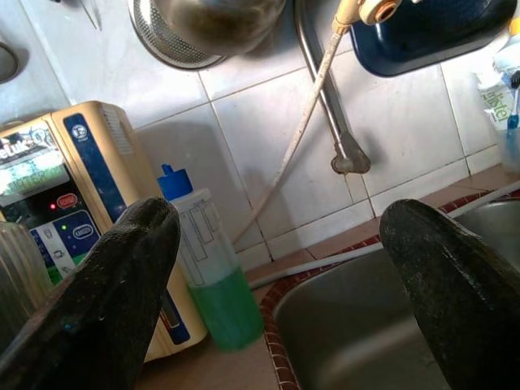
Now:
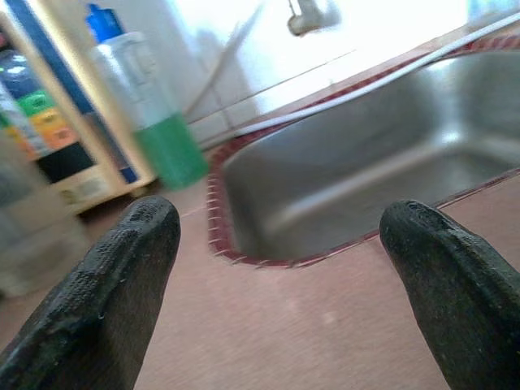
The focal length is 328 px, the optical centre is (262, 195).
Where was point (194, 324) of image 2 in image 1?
out of view
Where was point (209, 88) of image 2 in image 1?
[253, 221]
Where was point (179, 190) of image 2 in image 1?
[234, 352]
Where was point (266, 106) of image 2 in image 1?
[309, 238]
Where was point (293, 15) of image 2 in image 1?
[339, 156]
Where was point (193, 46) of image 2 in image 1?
[241, 184]
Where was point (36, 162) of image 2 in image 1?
hidden
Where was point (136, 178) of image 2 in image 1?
[185, 338]
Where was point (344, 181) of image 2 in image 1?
[397, 325]
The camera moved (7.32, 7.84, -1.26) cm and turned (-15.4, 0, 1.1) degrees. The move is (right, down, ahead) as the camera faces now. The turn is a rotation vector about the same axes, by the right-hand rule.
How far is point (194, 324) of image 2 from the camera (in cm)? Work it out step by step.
In image 1: out of view, so can't triangulate
Estimated depth ≈ 19.0 cm
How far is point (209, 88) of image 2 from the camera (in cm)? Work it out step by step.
In image 1: (253, 221)
Lens distortion: small
Corrected for the turn = (253, 221) rotated by (15.4, 0, -1.1) degrees = (253, 132)
Disparity in x = 253 − 209 = 44 px
Pixels from centre = 253 − 262 = -9 px
Depth = (focal length × move right − pixels from centre × move ahead) / disparity = (328 × 7.32 − (-9) × (-1.26)) / 44 = (2400.96 − 11.34) / 44 = 2389.62 / 44 = 54.3 cm
